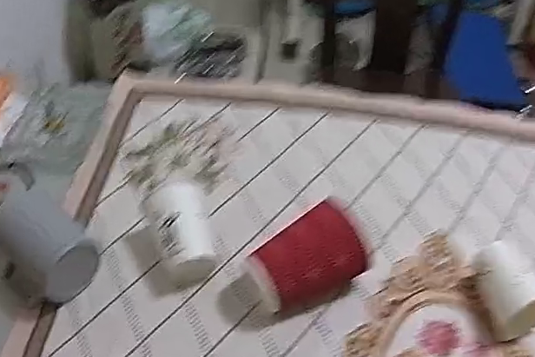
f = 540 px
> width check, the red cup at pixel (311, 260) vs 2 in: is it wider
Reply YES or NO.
YES
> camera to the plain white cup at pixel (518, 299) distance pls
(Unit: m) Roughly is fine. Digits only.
0.45
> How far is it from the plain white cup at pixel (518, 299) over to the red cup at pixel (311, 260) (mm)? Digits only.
216
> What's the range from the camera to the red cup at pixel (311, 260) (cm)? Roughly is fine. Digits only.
50
